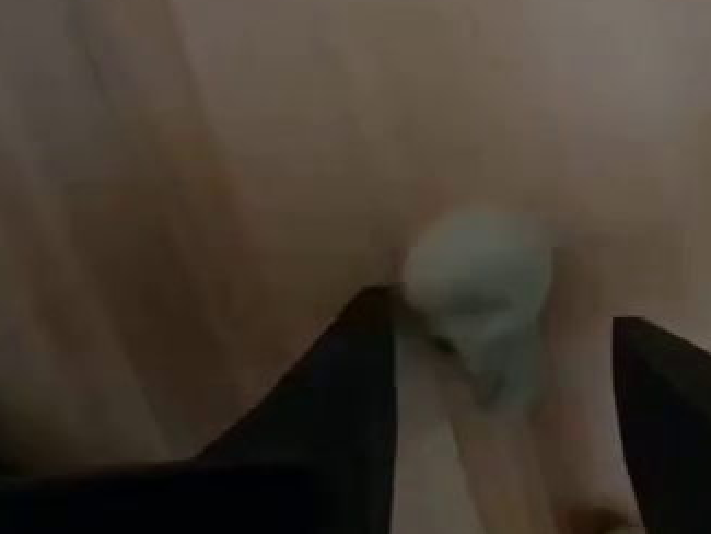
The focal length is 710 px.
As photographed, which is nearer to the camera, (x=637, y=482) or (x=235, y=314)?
(x=637, y=482)

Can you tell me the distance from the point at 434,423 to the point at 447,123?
5.1cm

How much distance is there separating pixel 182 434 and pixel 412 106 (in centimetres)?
6.7

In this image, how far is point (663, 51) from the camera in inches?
4.00

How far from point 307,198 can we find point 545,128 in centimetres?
3.9

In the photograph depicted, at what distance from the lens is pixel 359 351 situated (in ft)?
0.274

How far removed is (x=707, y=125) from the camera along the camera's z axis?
4.09 inches

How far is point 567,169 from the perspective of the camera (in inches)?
4.27

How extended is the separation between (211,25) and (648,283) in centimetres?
8.0

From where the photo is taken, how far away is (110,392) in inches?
4.99

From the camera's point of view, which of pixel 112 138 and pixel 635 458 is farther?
pixel 112 138

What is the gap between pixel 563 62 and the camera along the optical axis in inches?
4.08

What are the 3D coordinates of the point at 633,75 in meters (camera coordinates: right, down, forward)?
(0.043, -0.030, 0.103)

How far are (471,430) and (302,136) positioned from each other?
0.057 metres

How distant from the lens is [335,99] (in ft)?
0.358

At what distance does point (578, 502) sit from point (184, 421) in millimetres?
70

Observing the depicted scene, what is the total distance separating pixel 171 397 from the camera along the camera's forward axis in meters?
0.126

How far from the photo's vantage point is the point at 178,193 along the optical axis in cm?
11.6

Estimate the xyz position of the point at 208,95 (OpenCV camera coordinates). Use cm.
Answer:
(-2.1, -2.6, 11.1)

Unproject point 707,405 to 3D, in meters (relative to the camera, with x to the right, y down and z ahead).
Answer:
(0.036, 0.014, 0.068)

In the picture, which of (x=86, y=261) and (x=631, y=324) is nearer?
(x=631, y=324)
